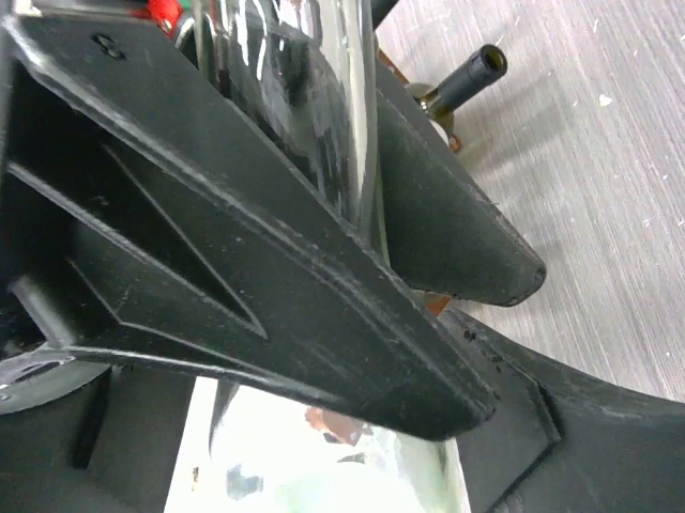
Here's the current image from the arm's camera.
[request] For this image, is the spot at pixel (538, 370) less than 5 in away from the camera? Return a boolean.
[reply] True
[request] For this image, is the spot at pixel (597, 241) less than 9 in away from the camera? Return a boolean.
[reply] False
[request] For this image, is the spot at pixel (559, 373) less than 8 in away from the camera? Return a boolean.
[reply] True
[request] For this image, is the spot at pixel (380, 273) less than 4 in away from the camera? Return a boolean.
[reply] True
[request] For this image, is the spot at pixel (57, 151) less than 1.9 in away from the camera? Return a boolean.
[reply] False
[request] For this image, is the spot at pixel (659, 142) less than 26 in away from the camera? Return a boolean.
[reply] True
